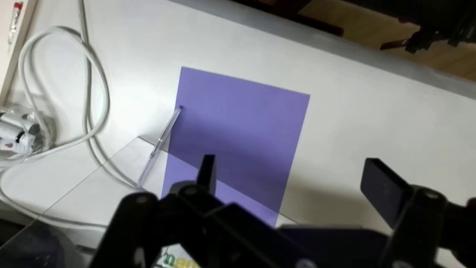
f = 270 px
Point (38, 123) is 21 mm above the work surface.
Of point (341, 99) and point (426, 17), point (426, 17) is higher.
